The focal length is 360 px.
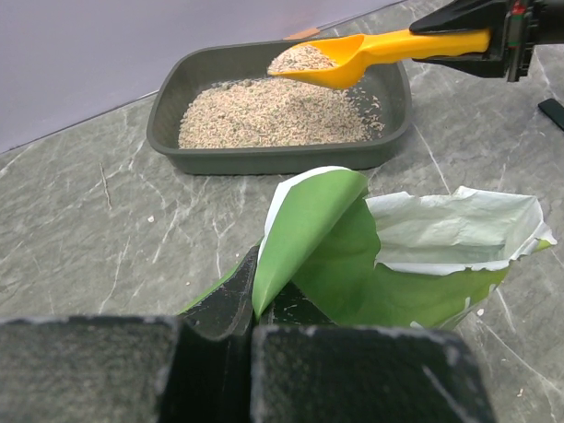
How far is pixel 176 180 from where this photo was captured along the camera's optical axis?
512 mm

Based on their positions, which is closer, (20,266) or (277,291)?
(277,291)

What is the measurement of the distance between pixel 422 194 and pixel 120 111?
519 mm

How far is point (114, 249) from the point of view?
1.483 ft

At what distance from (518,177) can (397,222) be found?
36.7cm

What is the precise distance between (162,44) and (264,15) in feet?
0.67

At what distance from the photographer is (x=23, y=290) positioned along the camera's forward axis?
16.91 inches

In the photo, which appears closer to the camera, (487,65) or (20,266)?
(487,65)

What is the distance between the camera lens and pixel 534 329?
1.112 ft

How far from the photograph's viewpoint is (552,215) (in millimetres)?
411

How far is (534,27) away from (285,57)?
23.7cm

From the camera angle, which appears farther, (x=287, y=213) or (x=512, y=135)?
(x=512, y=135)

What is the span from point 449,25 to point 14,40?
1.956ft

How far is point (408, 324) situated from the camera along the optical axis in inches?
6.39

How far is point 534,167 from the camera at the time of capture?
0.46 metres

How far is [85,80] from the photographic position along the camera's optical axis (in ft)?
2.03

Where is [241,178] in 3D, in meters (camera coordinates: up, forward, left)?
(0.046, 0.500, 0.055)

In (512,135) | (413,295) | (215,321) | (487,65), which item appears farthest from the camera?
(512,135)

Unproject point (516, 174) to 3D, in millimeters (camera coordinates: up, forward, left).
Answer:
(46, 451, -296)

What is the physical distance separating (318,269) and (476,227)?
0.10m

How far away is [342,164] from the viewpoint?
465 mm

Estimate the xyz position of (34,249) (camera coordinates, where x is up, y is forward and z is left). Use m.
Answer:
(-0.049, 0.466, 0.323)

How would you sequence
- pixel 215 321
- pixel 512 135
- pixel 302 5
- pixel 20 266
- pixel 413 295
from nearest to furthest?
pixel 215 321 < pixel 413 295 < pixel 20 266 < pixel 512 135 < pixel 302 5
